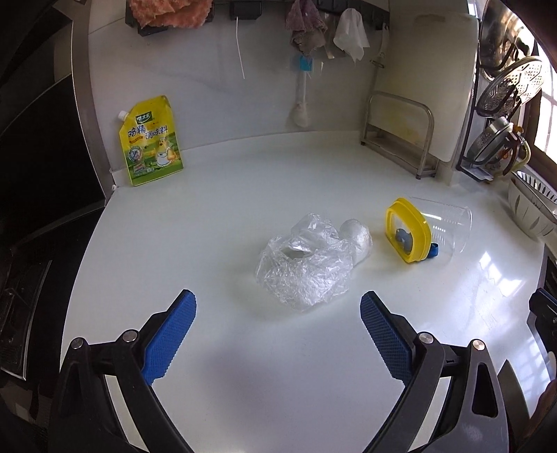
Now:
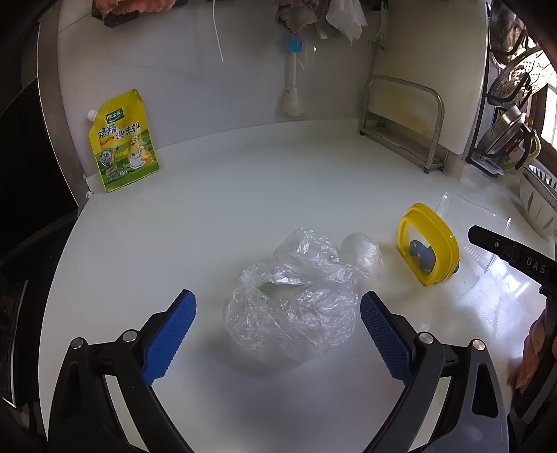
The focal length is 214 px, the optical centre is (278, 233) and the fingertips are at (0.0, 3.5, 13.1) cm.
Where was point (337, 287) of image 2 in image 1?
[337, 254]
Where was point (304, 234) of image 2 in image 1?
[313, 217]
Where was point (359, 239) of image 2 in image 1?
[353, 223]
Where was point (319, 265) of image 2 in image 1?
[323, 238]
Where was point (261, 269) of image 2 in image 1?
[283, 239]
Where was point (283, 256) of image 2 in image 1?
[298, 231]
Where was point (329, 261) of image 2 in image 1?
[331, 237]
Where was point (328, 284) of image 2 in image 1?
[330, 251]
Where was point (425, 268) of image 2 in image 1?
[407, 250]
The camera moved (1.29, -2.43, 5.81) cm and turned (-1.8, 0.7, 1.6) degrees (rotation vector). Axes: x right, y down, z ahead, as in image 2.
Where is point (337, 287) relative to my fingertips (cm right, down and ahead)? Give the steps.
Match in image 1: (337, 254)
Lens distortion: small
Without the rotation = (337, 254) rotated by (1.8, -0.7, -1.6) degrees = (335, 246)
Parallax in y = 246 - 287 = -41 px
Pixels from centre = 246 - 233 = 13 px
Depth = (focal length × move down - pixels from centre × move ahead) / parallax = (214 × (-2.43) - 13 × 5.81) / (-41) = (-520.02 - 75.53) / (-41) = -595.55 / (-41) = 14.5 cm
Right of the camera ≈ 4.2 cm
Down from the camera ≈ 3.9 cm
Offset = (right, down, depth) - fingertips = (4.2, 3.9, 14.5) - (0.0, 3.5, 13.1) = (4.2, 0.4, 1.4) cm
Is that point where the fingertips would close? maybe
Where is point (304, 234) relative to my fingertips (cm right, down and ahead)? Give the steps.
Match in image 1: (313, 217)
Lens distortion: small
Without the rotation = (313, 217) rotated by (1.8, -0.7, -1.6) degrees = (310, 209)
Parallax in y = 209 - 234 = -25 px
Pixels from centre = 209 - 233 = -24 px
Depth = (focal length × move down - pixels from centre × move ahead) / parallax = (214 × (-2.43) - (-24) × 5.81) / (-25) = (-520.02 - (-139.44)) / (-25) = -380.58 / (-25) = 15.2 cm
Right of the camera = (x - centre x) × depth / focal length = (304 - 278) × 15.2 / 214 = 1.8 cm
Down from the camera = (y - centre y) × depth / focal length = (234 - 233) × 15.2 / 214 = 0.1 cm
Offset = (right, down, depth) - fingertips = (1.8, 0.1, 15.2) - (0.0, 3.5, 13.1) = (1.8, -3.4, 2.1) cm
Is that point where the fingertips would close? no
